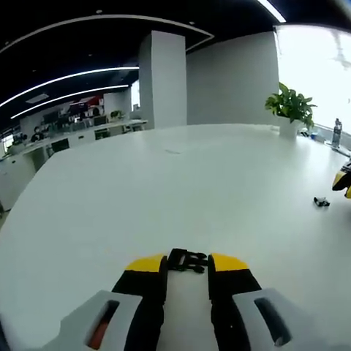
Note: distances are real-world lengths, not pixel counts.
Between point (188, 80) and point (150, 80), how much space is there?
1.371 m

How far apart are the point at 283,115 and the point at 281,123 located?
0.062 metres

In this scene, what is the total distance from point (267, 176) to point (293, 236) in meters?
0.161

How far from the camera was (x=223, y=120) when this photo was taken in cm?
287.7

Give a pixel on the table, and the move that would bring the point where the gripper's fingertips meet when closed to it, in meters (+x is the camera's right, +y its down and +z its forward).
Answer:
(182,175), offset (0.010, -0.057, 0.153)

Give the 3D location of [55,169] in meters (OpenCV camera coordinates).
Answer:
(-0.350, -0.024, 0.351)

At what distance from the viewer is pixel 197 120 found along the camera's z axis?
3498 millimetres

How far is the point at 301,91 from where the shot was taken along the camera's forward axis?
147.2 centimetres

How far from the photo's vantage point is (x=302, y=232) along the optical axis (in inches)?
4.85

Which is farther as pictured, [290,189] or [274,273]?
[290,189]

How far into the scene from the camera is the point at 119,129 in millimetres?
3890

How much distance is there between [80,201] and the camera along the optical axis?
19.7 cm

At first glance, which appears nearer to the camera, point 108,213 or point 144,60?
point 108,213

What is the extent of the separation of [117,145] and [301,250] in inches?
23.49

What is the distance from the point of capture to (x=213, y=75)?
105.88 inches

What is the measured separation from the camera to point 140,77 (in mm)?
2668

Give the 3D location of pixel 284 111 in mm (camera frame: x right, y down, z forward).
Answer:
(667, -410, 724)
